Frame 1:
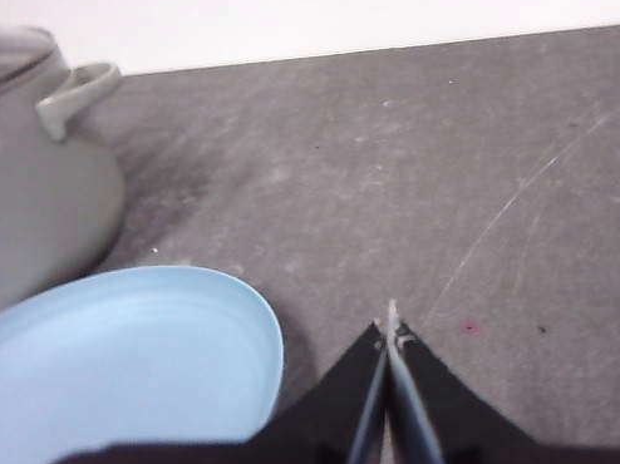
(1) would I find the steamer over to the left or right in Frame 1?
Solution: Left.
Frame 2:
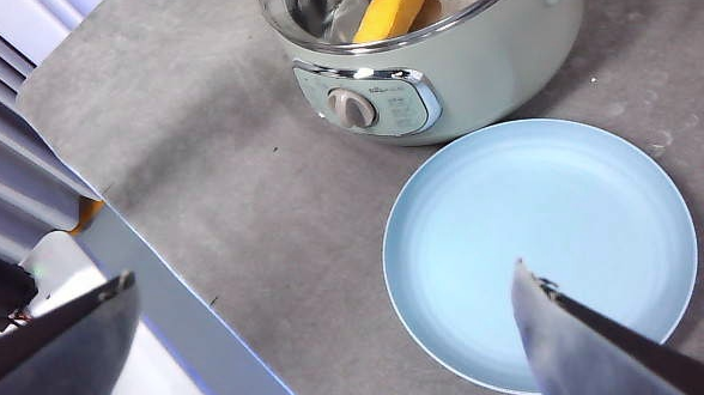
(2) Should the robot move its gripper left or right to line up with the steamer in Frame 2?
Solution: Right.
